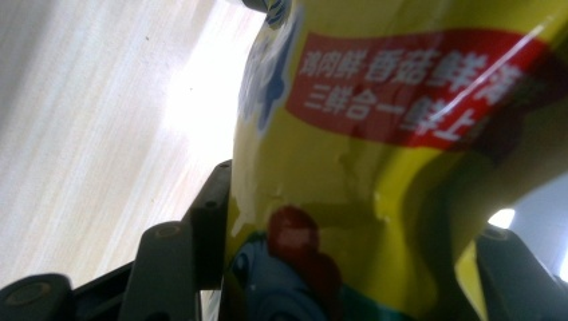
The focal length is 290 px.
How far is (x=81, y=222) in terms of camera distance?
0.193m

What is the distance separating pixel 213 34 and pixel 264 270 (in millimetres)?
219

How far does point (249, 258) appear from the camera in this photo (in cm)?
6.6

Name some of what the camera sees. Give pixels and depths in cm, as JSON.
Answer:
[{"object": "bag", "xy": [403, 100], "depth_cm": 4.9}]

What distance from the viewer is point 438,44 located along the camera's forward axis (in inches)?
1.82

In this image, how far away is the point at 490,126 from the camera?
5.0cm

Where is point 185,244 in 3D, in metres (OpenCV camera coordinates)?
(-0.023, 0.020, 0.069)

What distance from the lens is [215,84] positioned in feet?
0.866

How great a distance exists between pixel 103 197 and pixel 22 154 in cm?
6.5

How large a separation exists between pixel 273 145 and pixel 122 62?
0.153 metres

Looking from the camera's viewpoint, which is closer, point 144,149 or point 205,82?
point 144,149

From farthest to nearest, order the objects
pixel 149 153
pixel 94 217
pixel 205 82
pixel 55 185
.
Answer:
pixel 205 82
pixel 149 153
pixel 94 217
pixel 55 185

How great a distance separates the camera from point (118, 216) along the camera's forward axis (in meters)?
0.222

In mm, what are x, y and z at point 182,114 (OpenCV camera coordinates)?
(-83, -38, 241)

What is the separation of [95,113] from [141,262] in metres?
0.142

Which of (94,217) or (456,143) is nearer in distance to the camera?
(456,143)

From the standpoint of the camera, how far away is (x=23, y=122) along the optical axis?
0.138 metres

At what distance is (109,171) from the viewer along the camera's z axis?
19.6 centimetres
